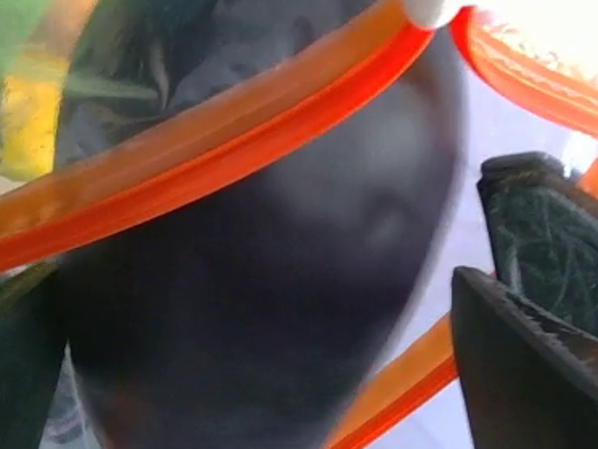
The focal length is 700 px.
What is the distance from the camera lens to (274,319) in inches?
4.52

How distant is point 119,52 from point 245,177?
0.110 ft

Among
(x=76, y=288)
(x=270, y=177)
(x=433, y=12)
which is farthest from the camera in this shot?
(x=76, y=288)

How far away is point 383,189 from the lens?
0.107 metres

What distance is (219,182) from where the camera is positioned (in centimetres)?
10.0

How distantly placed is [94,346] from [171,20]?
62mm

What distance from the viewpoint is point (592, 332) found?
138mm

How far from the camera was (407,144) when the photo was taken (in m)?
0.106

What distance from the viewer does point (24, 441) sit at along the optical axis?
12.5 cm

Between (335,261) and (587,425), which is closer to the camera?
(587,425)

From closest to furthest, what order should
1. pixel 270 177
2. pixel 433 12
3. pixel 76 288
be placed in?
pixel 433 12 < pixel 270 177 < pixel 76 288

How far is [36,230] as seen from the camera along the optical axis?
0.345 feet

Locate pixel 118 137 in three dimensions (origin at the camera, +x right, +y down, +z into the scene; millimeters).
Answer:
(-29, -14, 109)

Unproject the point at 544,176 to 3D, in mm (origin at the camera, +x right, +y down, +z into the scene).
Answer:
(46, -9, 129)

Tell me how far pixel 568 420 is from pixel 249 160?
0.175ft

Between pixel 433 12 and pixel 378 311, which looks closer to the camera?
pixel 433 12

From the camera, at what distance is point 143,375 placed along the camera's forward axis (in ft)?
0.413

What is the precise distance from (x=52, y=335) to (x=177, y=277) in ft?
0.128

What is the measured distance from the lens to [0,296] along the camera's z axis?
0.389 feet

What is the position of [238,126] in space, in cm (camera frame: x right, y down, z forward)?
(-0.9, -1.4, 9.8)

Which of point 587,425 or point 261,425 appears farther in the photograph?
point 261,425

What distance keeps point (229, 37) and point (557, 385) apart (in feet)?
0.222

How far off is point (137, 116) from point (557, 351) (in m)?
0.071
